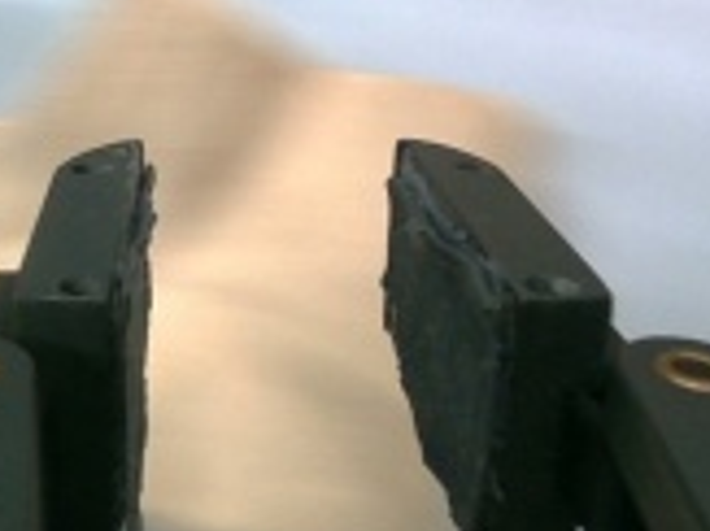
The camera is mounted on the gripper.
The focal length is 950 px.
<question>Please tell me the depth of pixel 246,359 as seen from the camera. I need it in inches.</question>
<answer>roughly 6.4 in</answer>
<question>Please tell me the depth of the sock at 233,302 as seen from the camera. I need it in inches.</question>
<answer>roughly 6.6 in</answer>
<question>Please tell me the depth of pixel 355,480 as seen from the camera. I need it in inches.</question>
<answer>roughly 5.8 in</answer>
